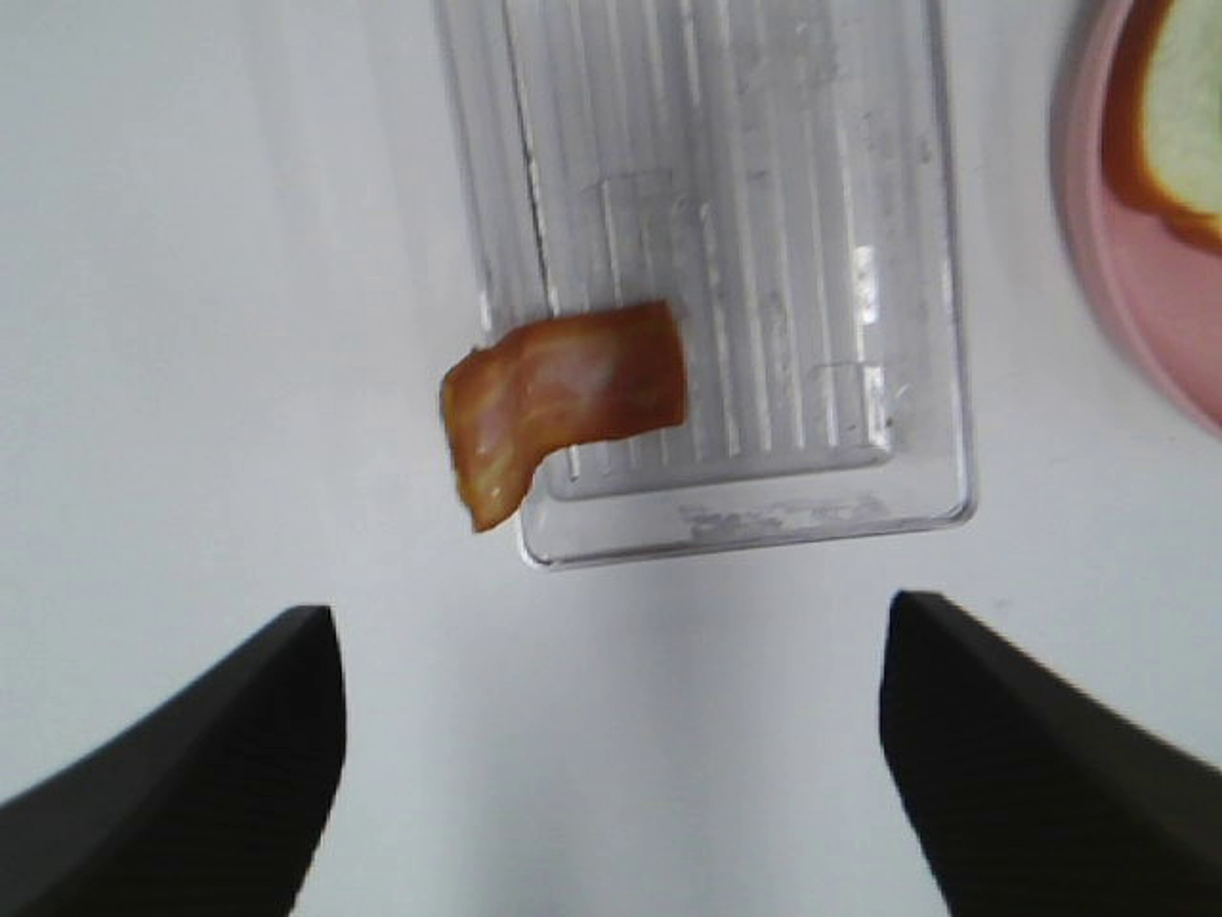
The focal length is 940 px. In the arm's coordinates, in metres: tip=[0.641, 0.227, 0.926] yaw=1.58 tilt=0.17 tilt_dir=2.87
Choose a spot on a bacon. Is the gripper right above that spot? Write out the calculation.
Bacon: at (592, 377)
Where the gripper would land: (569, 403)
Gap right in the image: about 0.008 m
Gap up in the image: about 0.008 m
Image right, in the arm's axes = (cos(yaw), sin(yaw)) = (cos(1.58), sin(1.58)) = (-0.009, 1.000)
Image up, in the arm's axes = (-sin(yaw), cos(yaw)) = (-1.000, -0.009)
Move = gap right * image right + gap up * image up = 0.008 * (-0.009, 1.000) + 0.008 * (-1.000, -0.009) = (-0.008, 0.008) m
Goal = tip + move = (0.641, 0.227) + (-0.008, 0.008) = (0.633, 0.235) m
Length of the move = sqrt((-0.008)^2 + 0.008^2) = 0.011 m
Lined up (within 0.02 m)? 0.011 < 0.02, so yes
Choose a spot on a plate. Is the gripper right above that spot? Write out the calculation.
Plate: at (1152, 285)
Where the gripper would land: (569, 403)
Gap right in the image: about 0.187 m
Gap up in the image: about 0.039 m
Image right, in the arm's axes = (cos(yaw), sin(yaw)) = (cos(1.58), sin(1.58)) = (-0.009, 1.000)
Image up, in the arm's axes = (-sin(yaw), cos(yaw)) = (-1.000, -0.009)
Move = gap right * image right + gap up * image up = 0.187 * (-0.009, 1.000) + 0.039 * (-1.000, -0.009) = (-0.041, 0.187) m
Goal = tip + move = (0.641, 0.227) + (-0.041, 0.187) = (0.600, 0.414) m
Length of the move = sqrt((-0.041)^2 + 0.187^2) = 0.191 m
Lined up (within 0.02 m)? 0.191 >= 0.02, so no
